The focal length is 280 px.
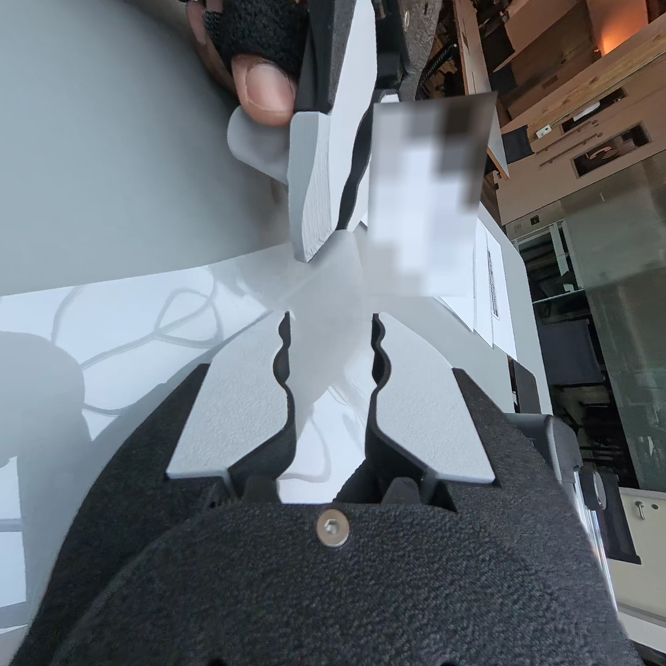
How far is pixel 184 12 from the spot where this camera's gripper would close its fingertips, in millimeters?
198

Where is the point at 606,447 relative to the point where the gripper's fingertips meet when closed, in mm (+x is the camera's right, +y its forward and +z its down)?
(2911, 2829, 1228)

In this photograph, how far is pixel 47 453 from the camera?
8.7cm

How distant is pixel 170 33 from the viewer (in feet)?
0.50

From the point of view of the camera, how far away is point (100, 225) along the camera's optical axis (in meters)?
0.11

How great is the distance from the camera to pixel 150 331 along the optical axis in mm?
113

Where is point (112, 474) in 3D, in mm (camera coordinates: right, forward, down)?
(-48, 61, 31)

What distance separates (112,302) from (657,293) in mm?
4763

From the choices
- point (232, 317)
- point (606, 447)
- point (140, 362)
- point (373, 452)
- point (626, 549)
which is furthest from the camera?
point (606, 447)

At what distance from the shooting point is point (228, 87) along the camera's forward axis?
161mm

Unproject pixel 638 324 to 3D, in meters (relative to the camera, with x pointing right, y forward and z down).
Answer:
(3.407, 3.120, -0.091)

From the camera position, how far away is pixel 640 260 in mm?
3320

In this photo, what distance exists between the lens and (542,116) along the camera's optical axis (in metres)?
3.17

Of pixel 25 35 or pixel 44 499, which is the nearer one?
pixel 44 499

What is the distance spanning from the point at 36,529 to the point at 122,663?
0.253ft

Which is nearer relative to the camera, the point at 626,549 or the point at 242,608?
the point at 242,608

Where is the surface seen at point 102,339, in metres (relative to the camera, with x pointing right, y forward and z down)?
(-0.085, 0.103, 0.002)

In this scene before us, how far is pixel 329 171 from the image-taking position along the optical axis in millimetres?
107

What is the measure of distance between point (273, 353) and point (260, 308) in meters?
0.06

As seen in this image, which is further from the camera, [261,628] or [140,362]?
[140,362]

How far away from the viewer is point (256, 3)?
9.4 cm

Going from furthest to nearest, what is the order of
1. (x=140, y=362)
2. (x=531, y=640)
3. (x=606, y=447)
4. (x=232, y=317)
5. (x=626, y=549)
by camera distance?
(x=606, y=447) → (x=626, y=549) → (x=232, y=317) → (x=140, y=362) → (x=531, y=640)

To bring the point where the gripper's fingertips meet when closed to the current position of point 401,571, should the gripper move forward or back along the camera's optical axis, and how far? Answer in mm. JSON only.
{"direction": "back", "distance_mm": 100}

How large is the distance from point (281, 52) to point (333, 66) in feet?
0.08

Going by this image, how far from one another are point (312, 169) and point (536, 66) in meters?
7.35

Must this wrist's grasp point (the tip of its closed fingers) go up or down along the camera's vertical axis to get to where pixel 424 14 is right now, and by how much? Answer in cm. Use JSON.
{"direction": "up", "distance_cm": 13.3}

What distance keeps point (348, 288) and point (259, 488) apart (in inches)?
6.24
